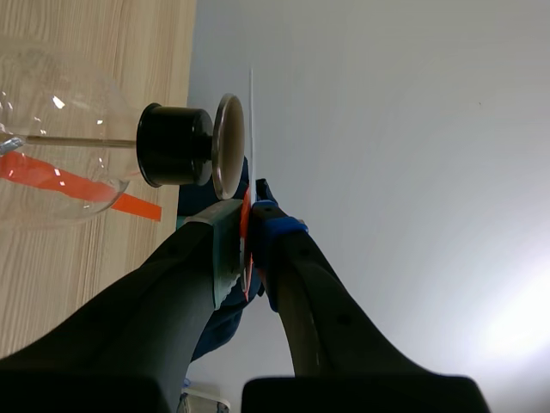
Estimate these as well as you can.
**At what distance from the camera does the point at (130,217) appear? Give it in cm.**
37.5 cm.

**Along the viewing direction, how far away is the point at (464,184)? Give it in cm.**
103.6 cm.

**Estimate the distance between the camera and the point at (113,163). Give it in cm.**
33.8 cm.

